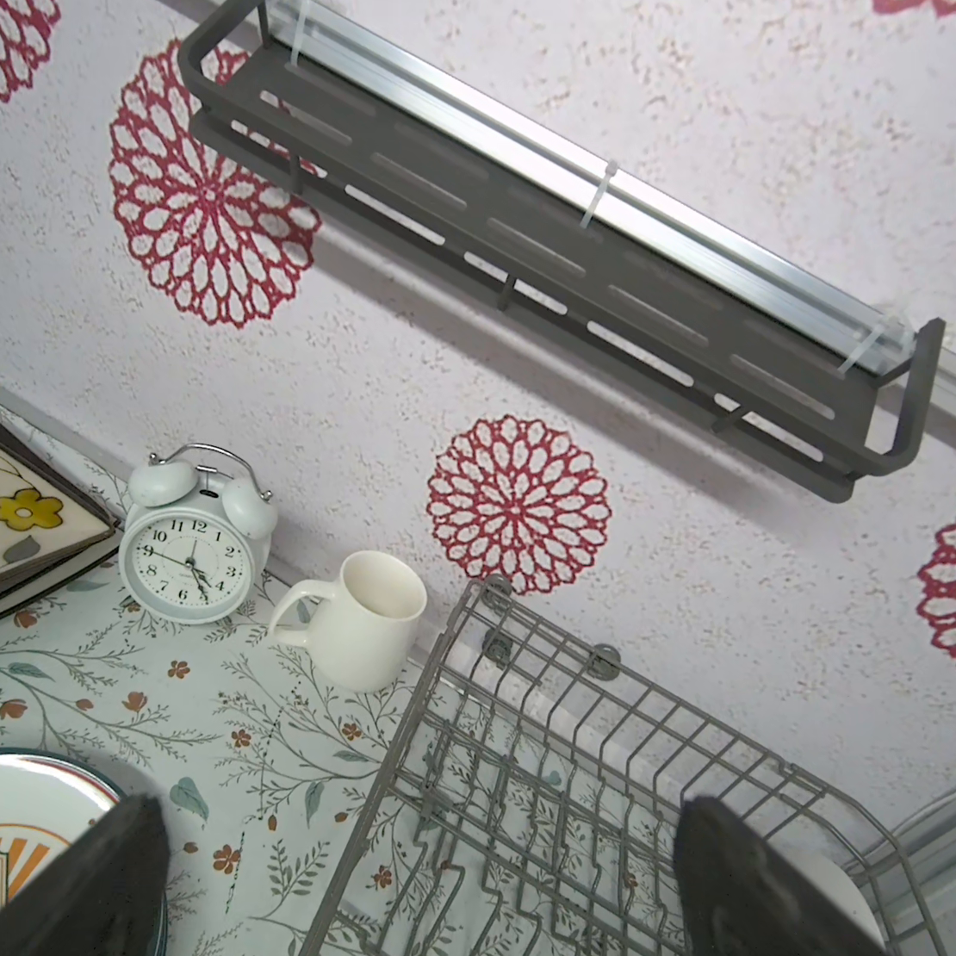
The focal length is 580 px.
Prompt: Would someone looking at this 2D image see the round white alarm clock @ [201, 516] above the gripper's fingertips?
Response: yes

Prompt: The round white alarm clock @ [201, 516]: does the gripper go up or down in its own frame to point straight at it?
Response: down

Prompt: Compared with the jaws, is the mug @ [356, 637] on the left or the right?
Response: left

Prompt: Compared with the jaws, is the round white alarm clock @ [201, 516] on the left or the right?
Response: left

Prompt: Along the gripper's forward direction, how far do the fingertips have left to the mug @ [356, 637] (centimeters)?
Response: ~32.3 cm

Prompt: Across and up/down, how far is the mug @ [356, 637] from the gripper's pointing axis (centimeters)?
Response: left: 5.8 cm, then down: 22.0 cm

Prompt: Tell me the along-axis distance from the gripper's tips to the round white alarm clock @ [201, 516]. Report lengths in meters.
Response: ~0.322 m

